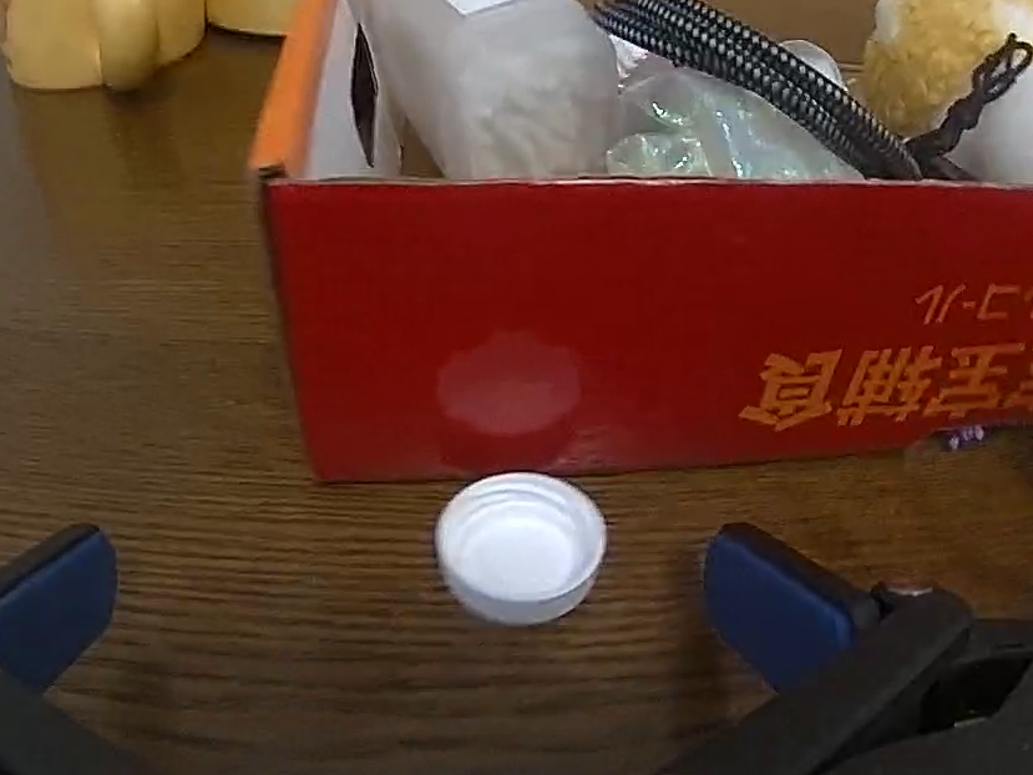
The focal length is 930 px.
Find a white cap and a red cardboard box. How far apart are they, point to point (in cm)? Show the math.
White cap: pixel (518, 541), depth ≈ 16.1 cm
Red cardboard box: pixel (581, 322), depth ≈ 15.7 cm
Gap in the image plane ≈ 4.0 cm
Depth gap = 16.1 − 15.7 = 0.4 cm
Straight-line distance = √(gap in the image plane² + depth gap²) = √(4.0² + 0.4²) = 4.0 cm
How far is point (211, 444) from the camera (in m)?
0.20
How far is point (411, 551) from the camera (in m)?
0.17
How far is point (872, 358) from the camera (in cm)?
16.4
